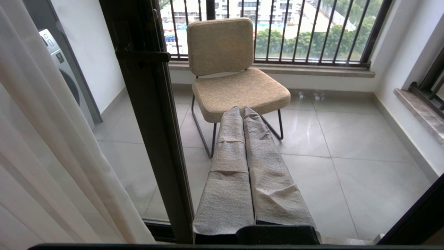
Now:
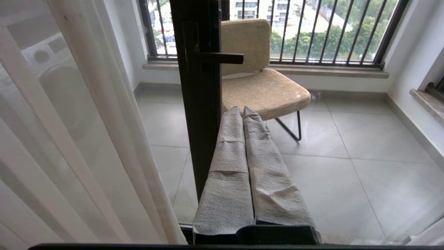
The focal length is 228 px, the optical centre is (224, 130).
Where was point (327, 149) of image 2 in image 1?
[309, 148]
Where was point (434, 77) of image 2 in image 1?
[417, 76]
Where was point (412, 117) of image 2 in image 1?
[396, 117]
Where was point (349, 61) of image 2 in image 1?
[335, 61]
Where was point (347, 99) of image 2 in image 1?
[334, 99]
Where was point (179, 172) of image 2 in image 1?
hidden
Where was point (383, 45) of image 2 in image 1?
[369, 44]
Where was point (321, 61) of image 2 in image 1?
[307, 60]
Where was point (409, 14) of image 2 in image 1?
[392, 13]
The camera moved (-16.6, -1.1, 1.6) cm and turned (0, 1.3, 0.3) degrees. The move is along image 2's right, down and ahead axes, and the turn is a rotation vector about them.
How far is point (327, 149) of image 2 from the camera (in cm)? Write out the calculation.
Match in image 1: (309, 148)
Lens distortion: small
With the camera's turn undone = (309, 148) rotated by (0, -1.3, -0.3) degrees = (303, 147)
Disparity in x = 303 − 327 = -24 px
Pixels from centre = 303 − 224 = 79 px
Depth = (focal length × move right − pixels from centre × move ahead) / disparity = (228 × (-16.6) − 79 × 1.6) / (-24) = (-3784.8 − 126.4) / (-24) = -3911.2 / (-24) = 163.0 cm
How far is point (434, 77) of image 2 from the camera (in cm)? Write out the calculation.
Match in image 1: (417, 76)
Lens distortion: small
With the camera's turn undone = (417, 76) rotated by (0, -1.3, -0.3) degrees = (408, 76)
Disparity in x = 408 − 434 = -26 px
Pixels from centre = 408 − 224 = 184 px
Depth = (focal length × move right − pixels from centre × move ahead) / disparity = (228 × (-16.6) − 184 × 1.6) / (-26) = (-3784.8 − 294.4) / (-26) = -4079.2 / (-26) = 156.9 cm
